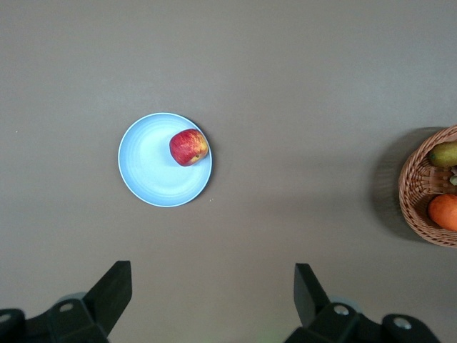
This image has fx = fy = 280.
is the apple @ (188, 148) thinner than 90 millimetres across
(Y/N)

Y

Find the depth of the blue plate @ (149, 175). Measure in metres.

0.60 metres

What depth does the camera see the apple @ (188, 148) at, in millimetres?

524 millimetres

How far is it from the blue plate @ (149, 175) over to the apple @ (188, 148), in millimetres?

134 millimetres

